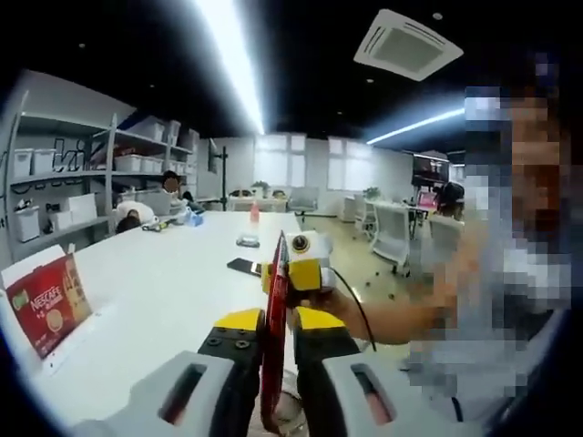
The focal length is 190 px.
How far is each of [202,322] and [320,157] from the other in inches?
198.71

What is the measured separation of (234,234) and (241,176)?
4143mm

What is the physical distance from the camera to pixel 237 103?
317.2cm

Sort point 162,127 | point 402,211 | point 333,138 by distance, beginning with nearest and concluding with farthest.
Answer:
point 402,211 → point 162,127 → point 333,138

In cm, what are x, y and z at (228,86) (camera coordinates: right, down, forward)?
(-91.4, -214.7, 245.3)

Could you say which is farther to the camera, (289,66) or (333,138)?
(333,138)

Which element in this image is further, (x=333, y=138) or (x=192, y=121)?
(x=333, y=138)

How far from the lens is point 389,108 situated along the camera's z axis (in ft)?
8.993

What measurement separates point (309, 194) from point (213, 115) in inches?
116.02

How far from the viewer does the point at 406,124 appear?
3175 millimetres

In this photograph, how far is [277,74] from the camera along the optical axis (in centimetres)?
217.4

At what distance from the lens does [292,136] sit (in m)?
4.857

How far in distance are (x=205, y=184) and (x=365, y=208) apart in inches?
152.51

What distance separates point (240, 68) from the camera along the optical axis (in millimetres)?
1797

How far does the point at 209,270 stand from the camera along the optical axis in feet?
2.005

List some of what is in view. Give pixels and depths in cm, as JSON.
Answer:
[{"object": "coffee pouch", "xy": [274, 319], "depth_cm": 10.7}]

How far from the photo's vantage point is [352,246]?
3225 millimetres

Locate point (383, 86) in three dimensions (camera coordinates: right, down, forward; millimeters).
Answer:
(1437, -1956, 2037)
